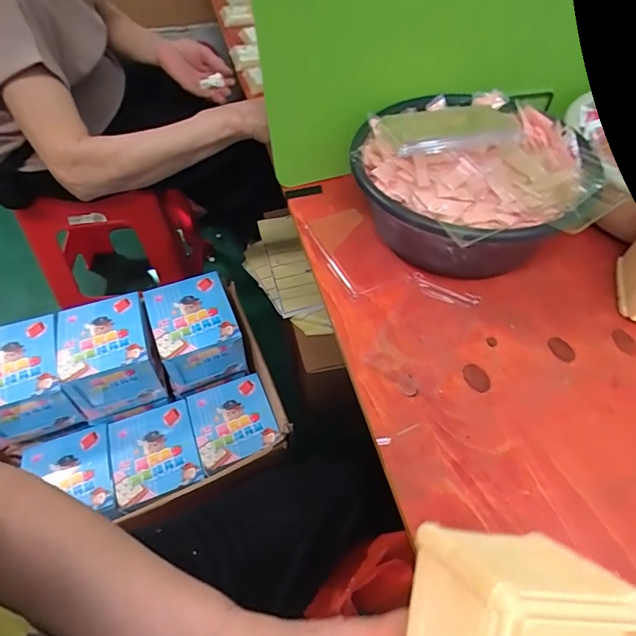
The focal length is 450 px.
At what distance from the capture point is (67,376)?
731 mm

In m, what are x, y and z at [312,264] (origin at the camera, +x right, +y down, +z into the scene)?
(-0.007, -0.065, 0.536)

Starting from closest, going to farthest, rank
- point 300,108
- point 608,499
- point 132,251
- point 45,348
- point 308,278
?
point 608,499 < point 300,108 < point 45,348 < point 308,278 < point 132,251

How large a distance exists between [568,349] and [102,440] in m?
0.758

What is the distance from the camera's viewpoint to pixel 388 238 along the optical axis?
0.502 metres

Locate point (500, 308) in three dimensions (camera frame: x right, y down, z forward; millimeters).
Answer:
(200, -10, 489)

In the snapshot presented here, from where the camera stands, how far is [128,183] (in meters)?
0.607

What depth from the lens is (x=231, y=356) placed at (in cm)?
83.6

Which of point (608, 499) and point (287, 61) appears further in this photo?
point (287, 61)

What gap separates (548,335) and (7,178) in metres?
0.893

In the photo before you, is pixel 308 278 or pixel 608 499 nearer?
pixel 608 499

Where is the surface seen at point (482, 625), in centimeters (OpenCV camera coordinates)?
(6.9, 12.9, 18.8)

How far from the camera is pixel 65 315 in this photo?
79.3 cm

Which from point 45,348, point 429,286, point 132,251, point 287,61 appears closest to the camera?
point 429,286

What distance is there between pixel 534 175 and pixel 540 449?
0.293m

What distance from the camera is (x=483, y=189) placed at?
0.486m

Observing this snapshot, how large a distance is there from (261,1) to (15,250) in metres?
1.329

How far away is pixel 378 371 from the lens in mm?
437

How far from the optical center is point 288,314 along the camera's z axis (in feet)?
3.104

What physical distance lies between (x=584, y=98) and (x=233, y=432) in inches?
28.85

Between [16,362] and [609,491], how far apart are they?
838 mm

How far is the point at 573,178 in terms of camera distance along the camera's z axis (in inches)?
18.63
